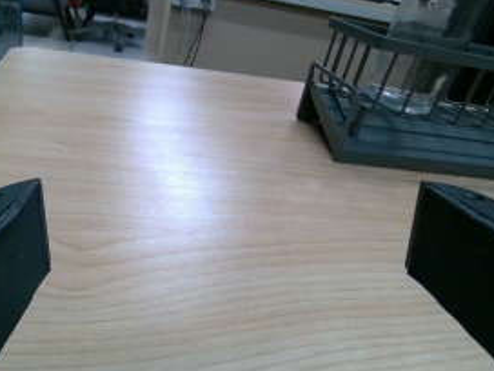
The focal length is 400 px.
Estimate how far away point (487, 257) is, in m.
0.071
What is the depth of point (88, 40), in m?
3.179
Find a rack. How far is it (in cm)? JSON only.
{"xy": [454, 128], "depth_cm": 38.1}
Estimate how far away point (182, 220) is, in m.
0.223
